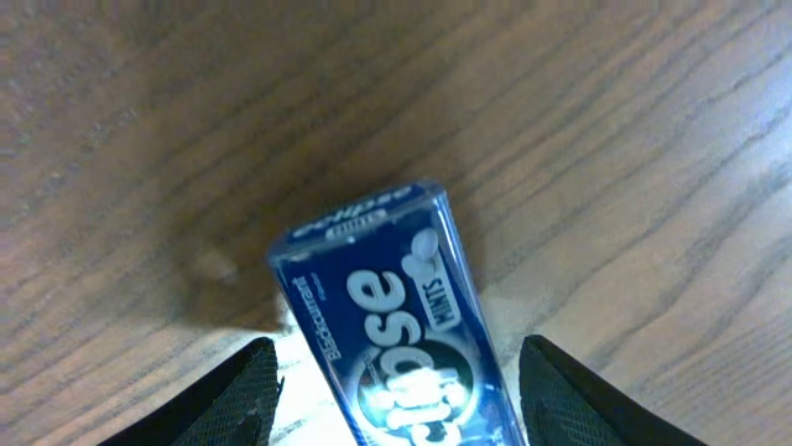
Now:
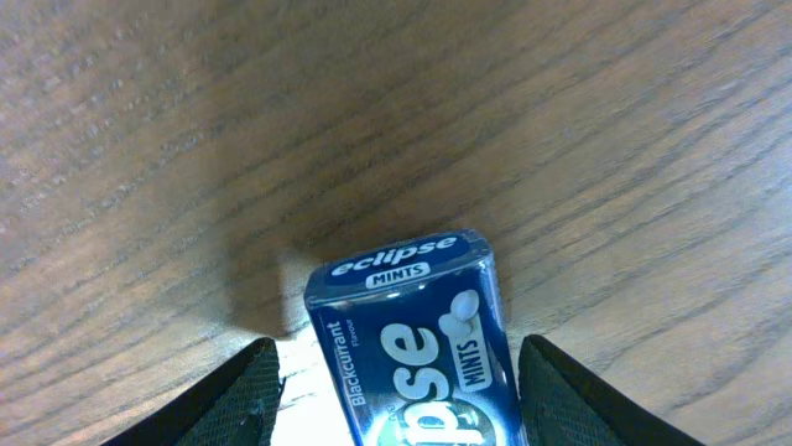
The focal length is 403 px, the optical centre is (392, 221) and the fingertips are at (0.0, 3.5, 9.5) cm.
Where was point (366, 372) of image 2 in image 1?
[337, 324]
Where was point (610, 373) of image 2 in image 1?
[568, 307]
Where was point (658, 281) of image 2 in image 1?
[602, 213]
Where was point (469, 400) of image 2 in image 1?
[441, 339]
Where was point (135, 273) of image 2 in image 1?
[82, 264]
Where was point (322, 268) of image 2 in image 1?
[283, 233]
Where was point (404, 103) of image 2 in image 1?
[337, 61]
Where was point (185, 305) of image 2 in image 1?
[139, 292]
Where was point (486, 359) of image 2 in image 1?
[453, 296]
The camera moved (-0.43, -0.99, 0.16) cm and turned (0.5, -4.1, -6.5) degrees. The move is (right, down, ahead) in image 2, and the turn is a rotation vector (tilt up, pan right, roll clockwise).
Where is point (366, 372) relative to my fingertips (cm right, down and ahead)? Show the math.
In image 1: (337, 324)
Lens distortion: small
Without the rotation = (337, 324) rotated by (-0.5, 4.1, 6.5) degrees = (355, 322)
Disparity in y = 322 - 372 = -50 px
Pixels from centre = 322 - 221 = 101 px
Depth = (focal length × move down - pixels from centre × move ahead) / disparity = (403 × (-0.99) - 101 × 0.16) / (-50) = (-398.97 - 16.16) / (-50) = -415.13 / (-50) = 8.3 cm
Right of the camera = (x - centre x) × depth / focal length = (366 - 392) × 8.3 / 403 = -0.5 cm
Down from the camera = (y - centre y) × depth / focal length = (372 - 221) × 8.3 / 403 = 3.1 cm
Offset = (right, down, depth) - fingertips = (-0.5, 3.1, 8.3) - (0.0, 3.5, 9.5) = (-0.5, -0.4, -1.2) cm
Between the fingers? yes
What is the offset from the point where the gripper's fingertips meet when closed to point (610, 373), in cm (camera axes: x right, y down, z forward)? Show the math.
In image 1: (568, 307)
Lens distortion: small
Without the rotation = (568, 307) rotated by (-0.5, 4.1, 6.5) degrees = (592, 335)
Disparity in y = 335 - 373 = -38 px
Pixels from centre = 335 - 221 = 114 px
Depth = (focal length × move down - pixels from centre × move ahead) / disparity = (403 × (-0.99) - 114 × 0.16) / (-38) = (-398.97 - 18.24) / (-38) = -417.21 / (-38) = 11.0 cm
Right of the camera = (x - centre x) × depth / focal length = (610 - 392) × 11.0 / 403 = 6.0 cm
Down from the camera = (y - centre y) × depth / focal length = (373 - 221) × 11.0 / 403 = 4.1 cm
Offset = (right, down, depth) - fingertips = (6.0, 4.1, 11.0) - (0.0, 3.5, 9.5) = (6.0, 0.6, 1.5) cm
Between the fingers? no
